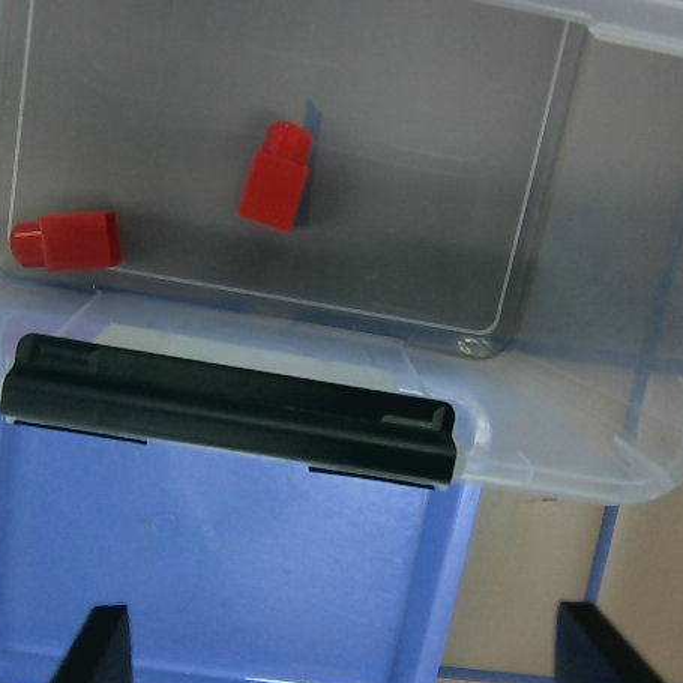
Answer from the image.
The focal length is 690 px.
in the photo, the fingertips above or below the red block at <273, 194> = below
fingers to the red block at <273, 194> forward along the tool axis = 24 centimeters
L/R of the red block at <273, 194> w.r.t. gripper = left
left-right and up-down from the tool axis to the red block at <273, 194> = 2 centimeters to the left, 13 centimeters up
